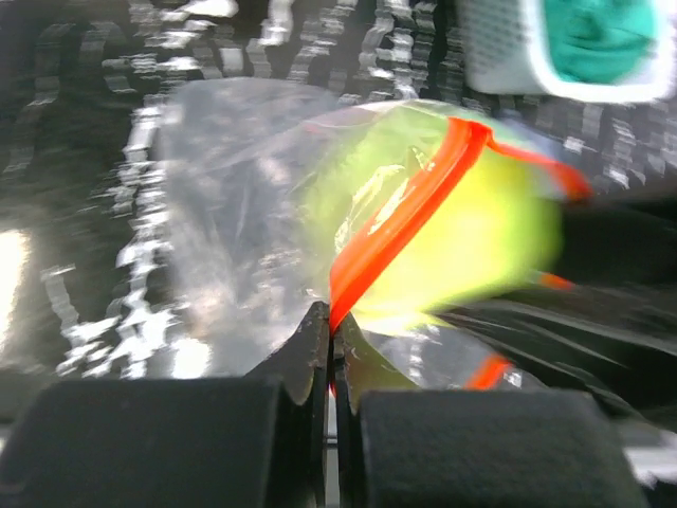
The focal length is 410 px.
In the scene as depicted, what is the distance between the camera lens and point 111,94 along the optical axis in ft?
0.91

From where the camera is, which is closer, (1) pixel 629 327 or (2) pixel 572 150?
(1) pixel 629 327

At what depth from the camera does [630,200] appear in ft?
0.46

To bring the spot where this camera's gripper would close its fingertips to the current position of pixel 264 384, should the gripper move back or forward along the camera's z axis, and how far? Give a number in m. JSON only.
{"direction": "back", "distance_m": 0.113}

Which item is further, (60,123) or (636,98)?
(636,98)

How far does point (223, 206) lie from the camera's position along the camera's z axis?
0.32 meters

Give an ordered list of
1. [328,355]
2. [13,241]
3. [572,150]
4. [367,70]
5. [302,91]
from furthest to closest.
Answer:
[572,150], [367,70], [302,91], [13,241], [328,355]

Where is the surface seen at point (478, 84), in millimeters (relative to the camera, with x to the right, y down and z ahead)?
(151, -189, 445)

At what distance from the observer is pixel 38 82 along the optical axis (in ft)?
0.85

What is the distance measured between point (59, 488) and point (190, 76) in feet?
1.08

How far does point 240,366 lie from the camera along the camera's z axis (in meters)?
0.32

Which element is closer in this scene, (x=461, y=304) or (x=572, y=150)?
(x=461, y=304)

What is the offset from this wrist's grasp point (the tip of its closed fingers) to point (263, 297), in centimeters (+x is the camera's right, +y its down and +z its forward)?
(-5.9, 1.3, 18.3)

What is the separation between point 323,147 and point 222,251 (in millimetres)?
124

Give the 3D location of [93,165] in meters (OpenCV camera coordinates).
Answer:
(-0.165, -0.062, 0.273)

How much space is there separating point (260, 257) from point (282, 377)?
252 mm

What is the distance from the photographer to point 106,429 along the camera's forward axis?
0.03m

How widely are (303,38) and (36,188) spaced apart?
23.7cm

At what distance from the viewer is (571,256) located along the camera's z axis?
0.17m

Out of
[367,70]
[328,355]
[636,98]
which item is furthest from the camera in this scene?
[636,98]

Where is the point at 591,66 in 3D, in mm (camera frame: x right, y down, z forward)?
(240, -183, 389)

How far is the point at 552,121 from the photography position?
1.774 feet

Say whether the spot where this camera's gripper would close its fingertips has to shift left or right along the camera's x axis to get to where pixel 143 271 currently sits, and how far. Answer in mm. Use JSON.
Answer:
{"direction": "left", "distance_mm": 136}

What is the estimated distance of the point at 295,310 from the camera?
0.34m

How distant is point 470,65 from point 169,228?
354 millimetres

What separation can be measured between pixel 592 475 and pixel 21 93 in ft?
1.09

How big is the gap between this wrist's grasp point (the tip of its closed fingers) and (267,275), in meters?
0.19
